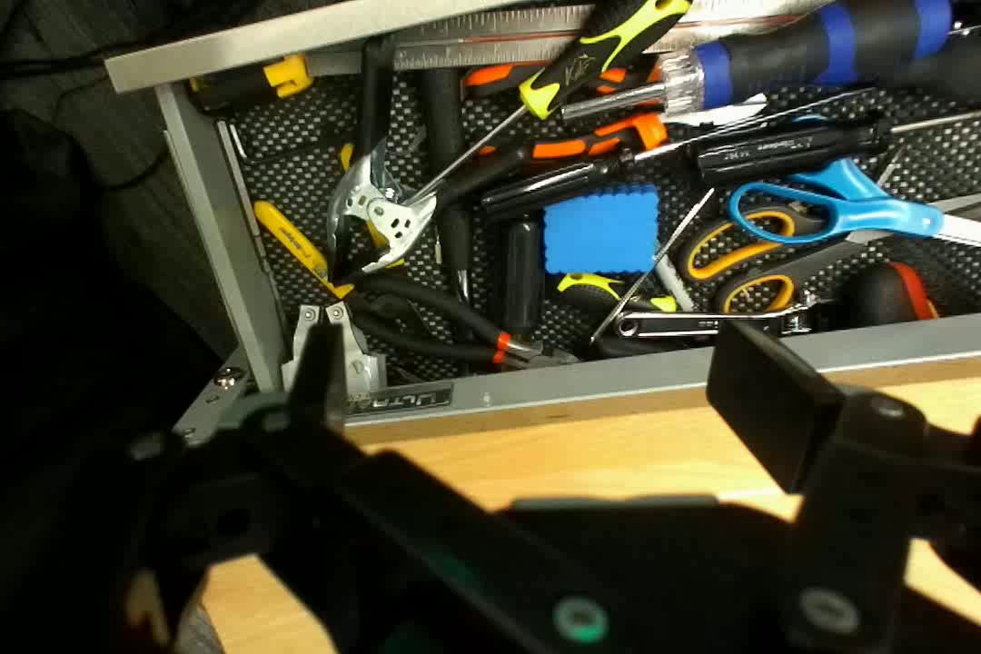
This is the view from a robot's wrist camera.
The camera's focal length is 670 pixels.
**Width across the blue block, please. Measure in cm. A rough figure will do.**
6 cm

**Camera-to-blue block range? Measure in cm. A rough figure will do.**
38 cm

